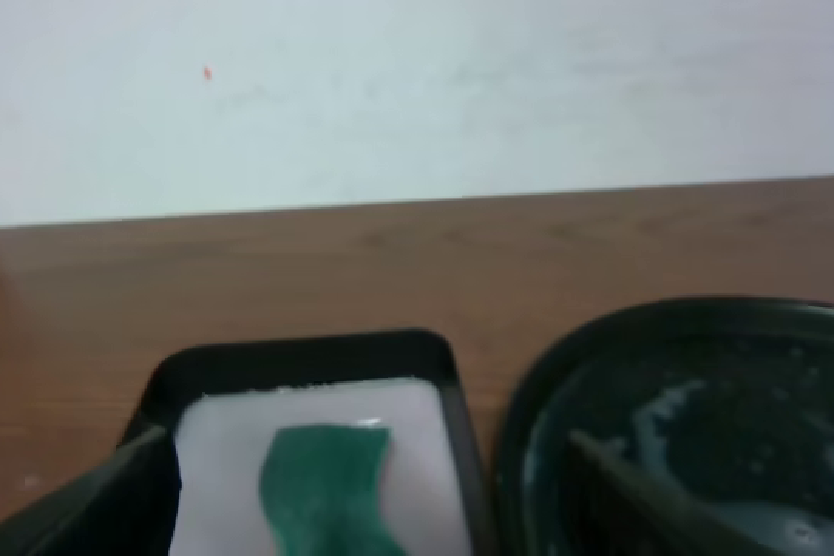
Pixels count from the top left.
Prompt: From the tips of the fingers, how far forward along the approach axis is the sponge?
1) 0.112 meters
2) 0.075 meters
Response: 1

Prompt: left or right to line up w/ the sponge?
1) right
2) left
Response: 2

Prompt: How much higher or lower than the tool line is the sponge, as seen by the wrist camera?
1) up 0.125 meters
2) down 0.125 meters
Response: 2

